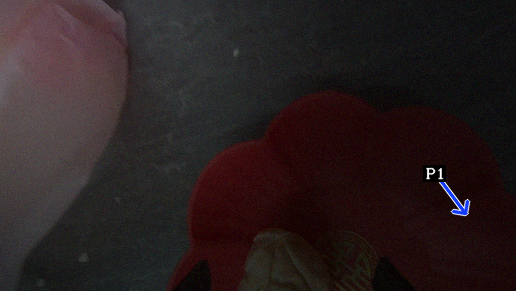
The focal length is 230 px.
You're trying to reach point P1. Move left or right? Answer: Right
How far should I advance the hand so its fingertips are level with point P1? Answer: 2.5 in
